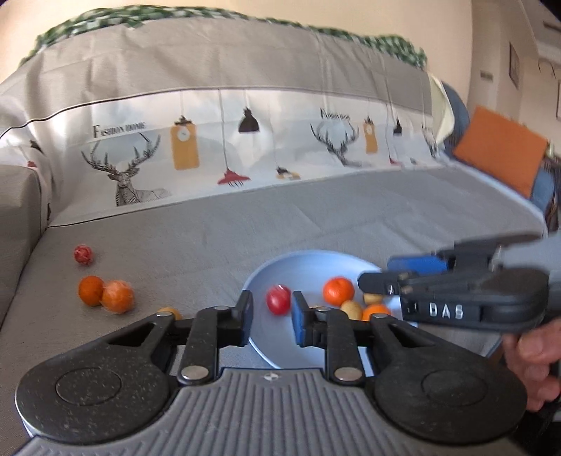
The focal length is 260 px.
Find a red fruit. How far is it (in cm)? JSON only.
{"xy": [277, 300], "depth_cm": 28.0}
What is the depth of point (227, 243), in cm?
40.1
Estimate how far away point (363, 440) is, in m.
0.04
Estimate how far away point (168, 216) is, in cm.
45.6
